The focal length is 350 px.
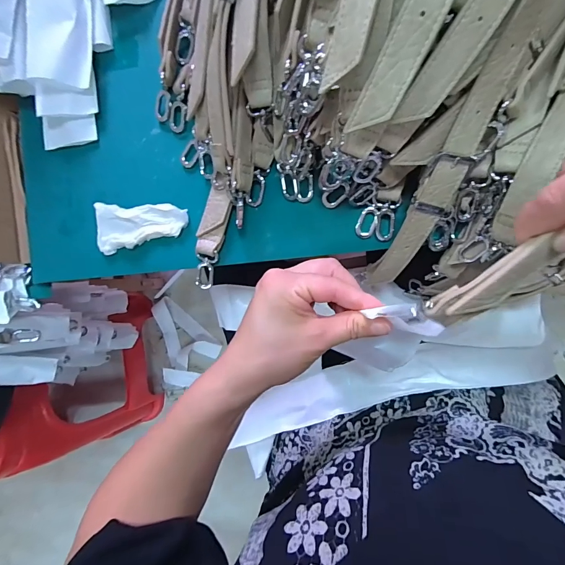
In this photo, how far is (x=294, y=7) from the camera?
0.808 feet

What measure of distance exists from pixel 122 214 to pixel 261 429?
1.009 feet

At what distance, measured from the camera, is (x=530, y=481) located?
0.194 metres

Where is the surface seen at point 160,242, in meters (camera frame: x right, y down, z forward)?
(-0.123, -0.041, 0.359)

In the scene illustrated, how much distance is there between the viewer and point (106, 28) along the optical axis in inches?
14.29

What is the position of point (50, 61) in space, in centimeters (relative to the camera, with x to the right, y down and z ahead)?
(-22.5, -21.5, 34.3)

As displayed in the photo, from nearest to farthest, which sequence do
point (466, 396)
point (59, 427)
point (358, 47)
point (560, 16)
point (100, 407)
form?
1. point (358, 47)
2. point (560, 16)
3. point (466, 396)
4. point (59, 427)
5. point (100, 407)

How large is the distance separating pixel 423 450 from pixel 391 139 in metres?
0.216

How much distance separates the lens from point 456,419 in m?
0.273

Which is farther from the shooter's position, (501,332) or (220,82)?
(501,332)

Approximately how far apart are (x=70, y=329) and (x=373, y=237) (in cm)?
45.2

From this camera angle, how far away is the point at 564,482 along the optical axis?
0.190 m

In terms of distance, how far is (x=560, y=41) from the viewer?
8.75 inches

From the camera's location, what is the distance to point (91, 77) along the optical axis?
35.9cm

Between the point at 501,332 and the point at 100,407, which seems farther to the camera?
the point at 100,407

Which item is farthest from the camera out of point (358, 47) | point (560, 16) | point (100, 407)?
point (100, 407)

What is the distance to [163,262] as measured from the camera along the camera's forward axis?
1.180 feet

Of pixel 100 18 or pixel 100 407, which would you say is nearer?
pixel 100 18

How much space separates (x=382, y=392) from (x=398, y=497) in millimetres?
185

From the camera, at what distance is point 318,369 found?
1.390 ft

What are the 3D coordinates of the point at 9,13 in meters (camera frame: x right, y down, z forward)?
(-0.261, -0.258, 0.338)

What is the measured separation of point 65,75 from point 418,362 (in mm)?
468

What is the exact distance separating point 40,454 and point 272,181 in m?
0.834
